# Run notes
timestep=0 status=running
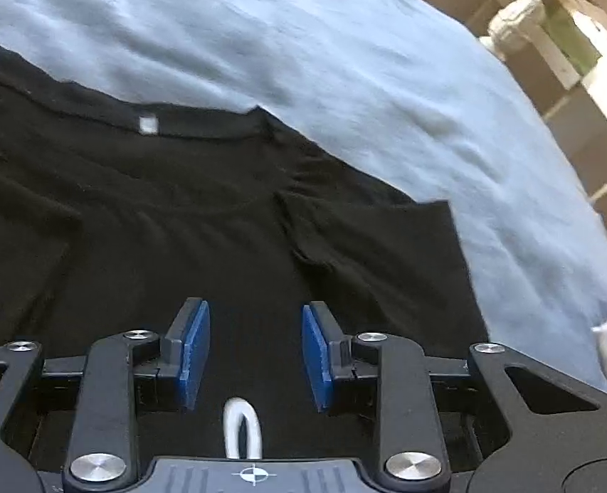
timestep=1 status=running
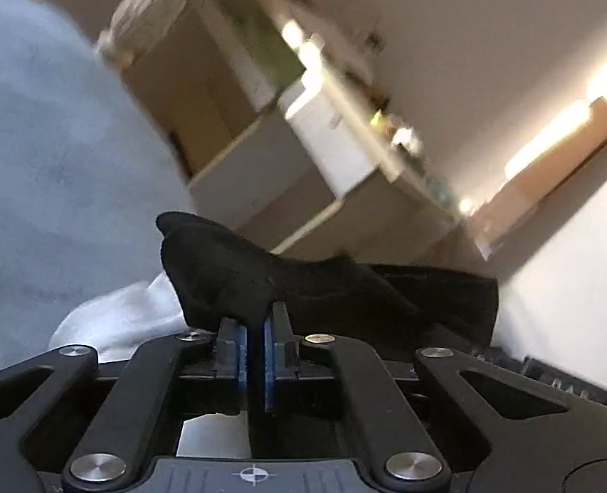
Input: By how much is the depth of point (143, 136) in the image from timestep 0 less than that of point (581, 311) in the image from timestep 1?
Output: 88.3 cm
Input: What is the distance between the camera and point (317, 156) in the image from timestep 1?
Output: 100.3 cm
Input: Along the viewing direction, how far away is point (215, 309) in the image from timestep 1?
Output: 14.0 cm
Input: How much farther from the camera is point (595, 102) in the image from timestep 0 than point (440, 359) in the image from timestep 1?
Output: 106.8 cm
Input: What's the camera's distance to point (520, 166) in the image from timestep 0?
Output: 60.1 cm
